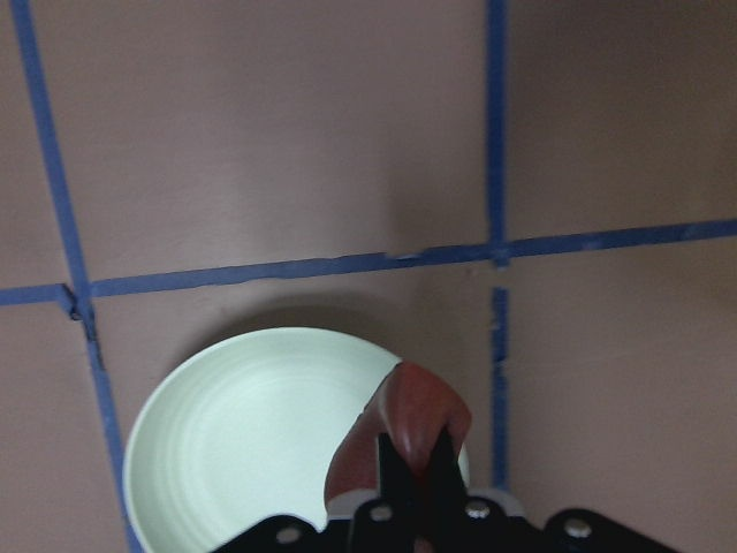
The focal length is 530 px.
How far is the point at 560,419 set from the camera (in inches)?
12.96

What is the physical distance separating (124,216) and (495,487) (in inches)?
10.98

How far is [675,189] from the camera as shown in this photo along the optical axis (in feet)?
0.96

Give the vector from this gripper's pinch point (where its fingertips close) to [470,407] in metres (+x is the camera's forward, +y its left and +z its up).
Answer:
(0.167, -0.048, -0.021)

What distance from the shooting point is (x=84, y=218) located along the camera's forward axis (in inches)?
11.84

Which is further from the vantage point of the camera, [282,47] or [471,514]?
[282,47]

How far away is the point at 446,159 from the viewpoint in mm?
291

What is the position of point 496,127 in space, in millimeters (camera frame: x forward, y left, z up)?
(286, -67, 81)

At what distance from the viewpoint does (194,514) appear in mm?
334

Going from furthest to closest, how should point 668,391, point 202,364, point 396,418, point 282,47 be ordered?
point 668,391
point 202,364
point 282,47
point 396,418

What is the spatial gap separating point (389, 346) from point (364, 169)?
104 millimetres

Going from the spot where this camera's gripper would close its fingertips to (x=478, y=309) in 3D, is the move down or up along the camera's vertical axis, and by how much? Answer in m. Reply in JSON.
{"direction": "up", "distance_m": 0.040}

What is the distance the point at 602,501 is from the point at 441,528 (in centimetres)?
28.3

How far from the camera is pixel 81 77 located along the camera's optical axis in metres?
0.28

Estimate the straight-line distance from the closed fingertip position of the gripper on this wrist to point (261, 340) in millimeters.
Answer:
157

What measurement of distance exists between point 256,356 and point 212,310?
0.123ft

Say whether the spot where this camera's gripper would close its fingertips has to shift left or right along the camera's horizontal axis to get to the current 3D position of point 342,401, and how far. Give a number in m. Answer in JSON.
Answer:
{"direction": "left", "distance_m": 0.030}

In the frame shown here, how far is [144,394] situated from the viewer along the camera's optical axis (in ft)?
1.07

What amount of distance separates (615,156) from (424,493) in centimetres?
23.2

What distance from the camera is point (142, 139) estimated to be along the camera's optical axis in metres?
0.29

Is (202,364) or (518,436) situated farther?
(518,436)

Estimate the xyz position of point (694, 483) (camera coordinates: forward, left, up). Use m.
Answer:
(0.340, -0.207, -0.131)

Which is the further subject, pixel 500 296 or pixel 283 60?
pixel 500 296

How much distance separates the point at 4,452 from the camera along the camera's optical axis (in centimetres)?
33.8

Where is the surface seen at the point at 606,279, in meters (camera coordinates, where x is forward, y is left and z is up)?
(0.307, -0.135, 0.000)

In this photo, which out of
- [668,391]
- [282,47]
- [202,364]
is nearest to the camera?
[282,47]

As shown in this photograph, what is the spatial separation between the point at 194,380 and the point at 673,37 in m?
0.32
